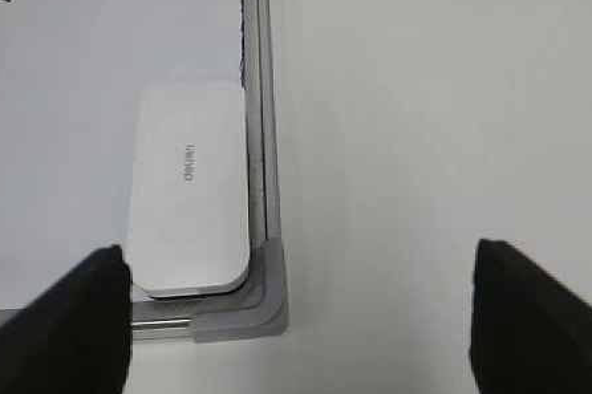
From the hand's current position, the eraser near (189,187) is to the left.
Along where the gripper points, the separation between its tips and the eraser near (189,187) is 0.213 m.
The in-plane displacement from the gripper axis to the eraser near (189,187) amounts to 0.056 m to the left and 0.090 m down.
